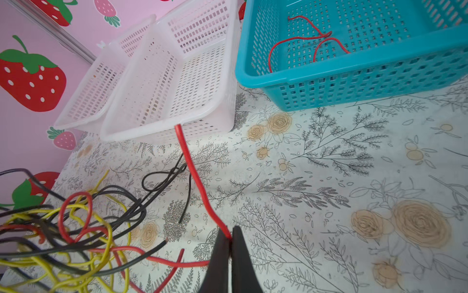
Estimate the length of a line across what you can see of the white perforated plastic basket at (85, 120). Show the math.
True span ~ 35.9 cm
Edges: (76, 128), (145, 18)
Span in pixels = sqrt((145 - 76)**2 + (128 - 18)**2) = 130 px
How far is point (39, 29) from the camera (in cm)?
57.6
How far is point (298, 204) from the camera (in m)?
0.205
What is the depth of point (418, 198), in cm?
16.2
